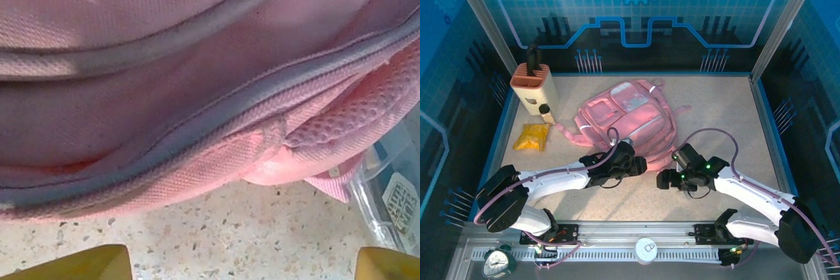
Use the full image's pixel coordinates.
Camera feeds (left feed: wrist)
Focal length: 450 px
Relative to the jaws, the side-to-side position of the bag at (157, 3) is 20mm left.
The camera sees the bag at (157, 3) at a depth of 104mm.
